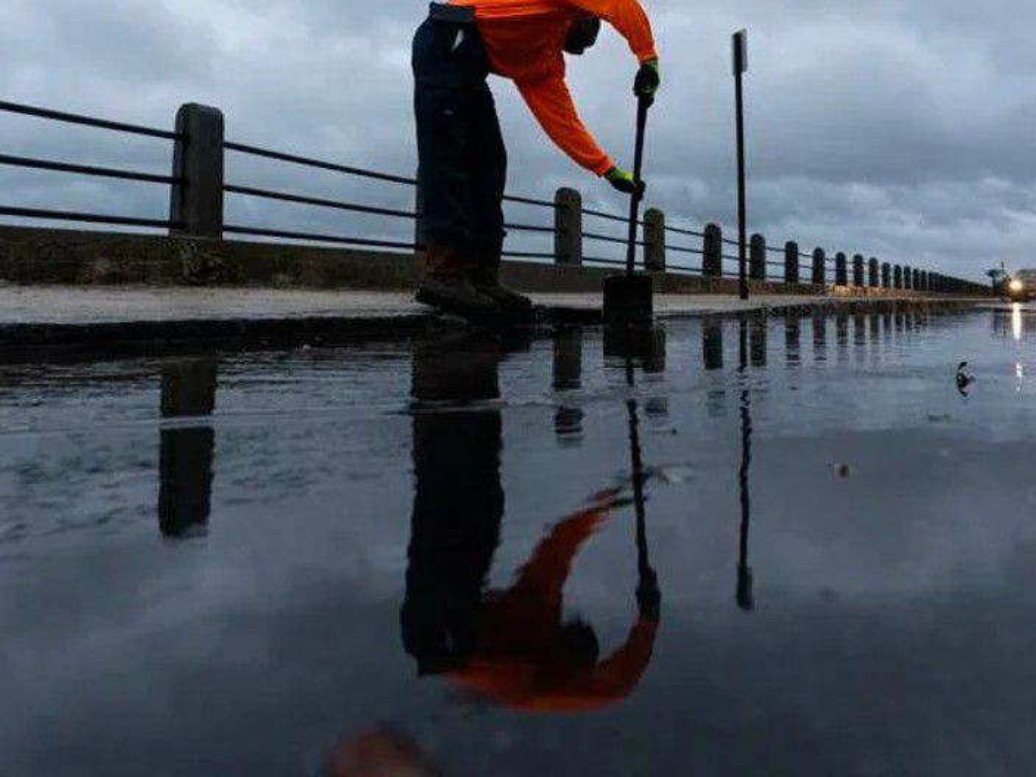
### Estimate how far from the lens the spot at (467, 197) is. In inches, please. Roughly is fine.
169 in

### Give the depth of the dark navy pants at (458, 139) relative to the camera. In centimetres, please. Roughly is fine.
420 cm

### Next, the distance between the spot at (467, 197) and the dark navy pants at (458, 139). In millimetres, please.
229 mm

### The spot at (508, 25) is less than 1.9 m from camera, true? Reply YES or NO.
NO

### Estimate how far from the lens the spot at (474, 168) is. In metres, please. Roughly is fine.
4.35 m

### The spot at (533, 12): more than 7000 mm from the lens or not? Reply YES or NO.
NO

